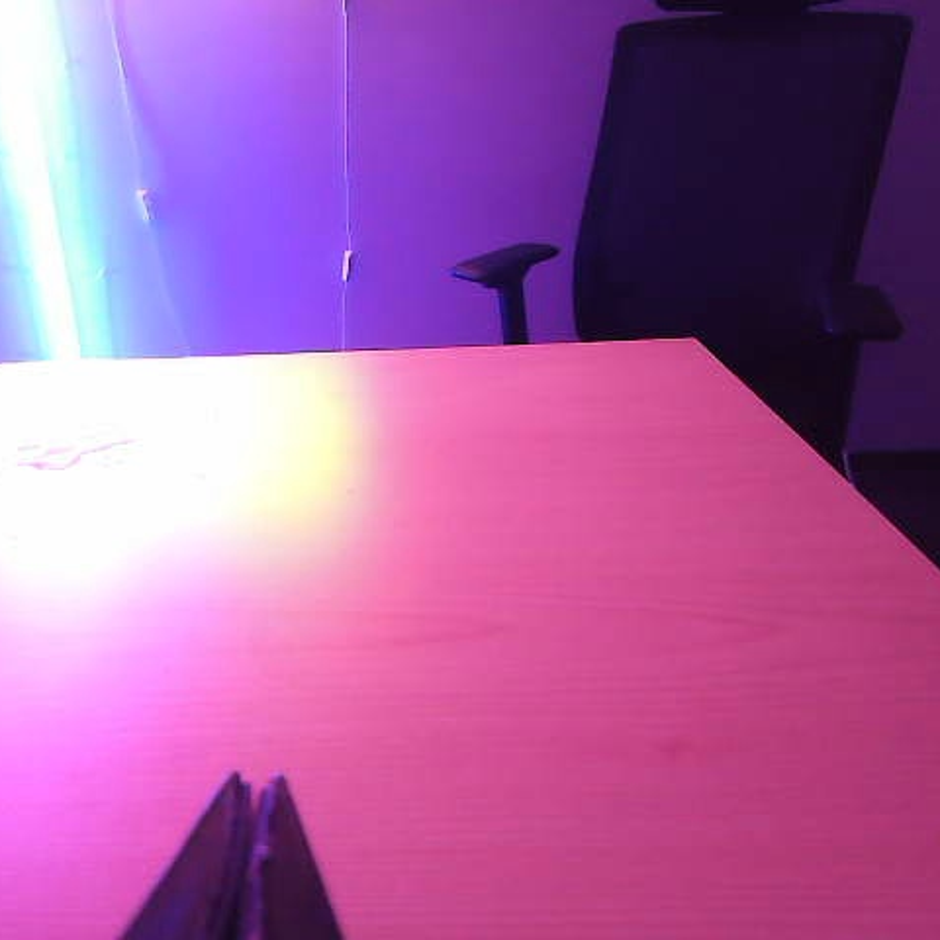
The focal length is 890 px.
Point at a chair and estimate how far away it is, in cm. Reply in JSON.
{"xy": [743, 196], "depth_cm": 140.5}
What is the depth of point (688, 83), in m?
1.44
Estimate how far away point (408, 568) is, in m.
0.43
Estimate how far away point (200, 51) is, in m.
1.69
